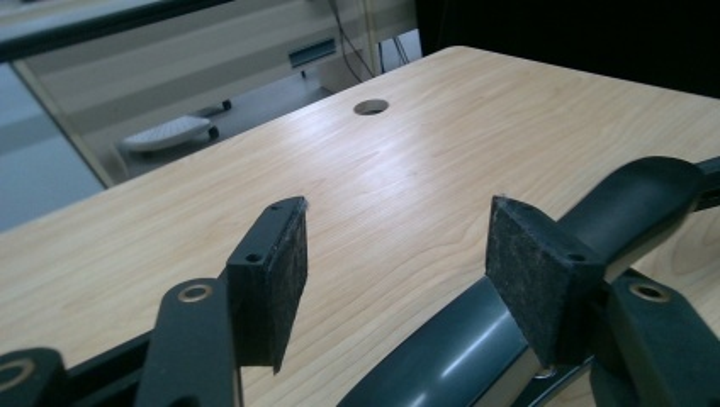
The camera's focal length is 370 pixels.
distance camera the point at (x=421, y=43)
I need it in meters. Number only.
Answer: 1.416
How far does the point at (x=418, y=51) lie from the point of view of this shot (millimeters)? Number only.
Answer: 1774
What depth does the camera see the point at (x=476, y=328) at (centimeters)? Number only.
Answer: 15.1
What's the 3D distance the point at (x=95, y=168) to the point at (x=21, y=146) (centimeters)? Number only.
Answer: 20.1
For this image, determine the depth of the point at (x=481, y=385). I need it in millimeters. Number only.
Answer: 140
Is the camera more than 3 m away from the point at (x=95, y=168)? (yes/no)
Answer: no
